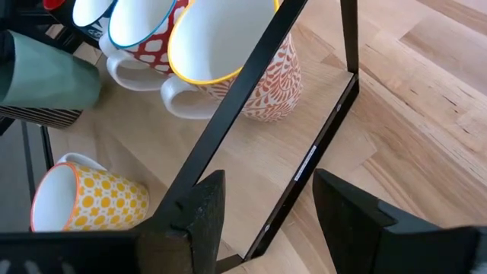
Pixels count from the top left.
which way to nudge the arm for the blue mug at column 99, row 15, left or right left
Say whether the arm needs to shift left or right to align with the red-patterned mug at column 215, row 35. left
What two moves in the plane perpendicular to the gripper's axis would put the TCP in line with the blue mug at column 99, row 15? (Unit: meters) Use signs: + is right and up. (-0.170, 0.086)
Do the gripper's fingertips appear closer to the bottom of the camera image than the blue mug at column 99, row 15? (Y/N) Y
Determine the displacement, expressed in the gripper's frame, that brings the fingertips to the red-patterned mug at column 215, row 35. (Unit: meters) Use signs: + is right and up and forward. (-0.033, 0.062, 0.092)
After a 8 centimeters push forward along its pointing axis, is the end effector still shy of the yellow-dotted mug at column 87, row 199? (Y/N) Y
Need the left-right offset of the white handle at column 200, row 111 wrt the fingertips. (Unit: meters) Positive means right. -0.050
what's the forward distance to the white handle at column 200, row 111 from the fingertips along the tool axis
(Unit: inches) 4.2
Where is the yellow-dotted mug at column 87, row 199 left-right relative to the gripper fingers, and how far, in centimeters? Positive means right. -18.3
